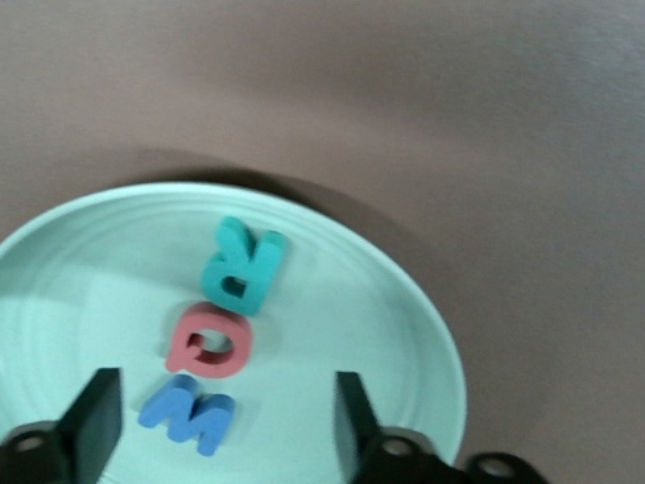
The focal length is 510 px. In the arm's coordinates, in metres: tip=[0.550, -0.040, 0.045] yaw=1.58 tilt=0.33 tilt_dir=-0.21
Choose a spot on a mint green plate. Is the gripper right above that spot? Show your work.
Mint green plate: at (87, 289)
Spot straight below the gripper: (241, 329)
Offset right in the image ≈ -0.063 m
Offset up in the image ≈ 0.014 m
Image right, in the arm's axes = (cos(yaw), sin(yaw)) = (cos(1.58), sin(1.58)) = (-0.009, 1.000)
Image up, in the arm's axes = (-sin(yaw), cos(yaw)) = (-1.000, -0.009)
Move = offset right × image right + offset up × image up = -0.063 × (-0.009, 1.000) + 0.014 × (-1.000, -0.009) = (-0.013, -0.063) m
Target = tip + move = (0.550, -0.040) + (-0.013, -0.063) = (0.537, -0.103) m
Length of the move = √((-0.013)² + (-0.063)²) = 0.064 m
Lined up (within 0.02 m)? 0.064 ≥ 0.02, so no
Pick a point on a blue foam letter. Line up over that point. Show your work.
Blue foam letter: at (239, 274)
Spot straight below the gripper: (241, 329)
Offset right in the image ≈ 0.001 m
Offset up in the image ≈ 0.027 m
Image right, in the arm's axes = (cos(yaw), sin(yaw)) = (cos(1.58), sin(1.58)) = (-0.009, 1.000)
Image up, in the arm's axes = (-sin(yaw), cos(yaw)) = (-1.000, -0.009)
Move = offset right × image right + offset up × image up = 0.001 × (-0.009, 1.000) + 0.027 × (-1.000, -0.009) = (-0.027, 0.001) m
Target = tip + move = (0.550, -0.040) + (-0.027, 0.001) = (0.523, -0.039) m
Length of the move = √((-0.027)² + 0.001²) = 0.027 m
Lined up to begin with (within 0.02 m)? 0.027 ≥ 0.02, so no
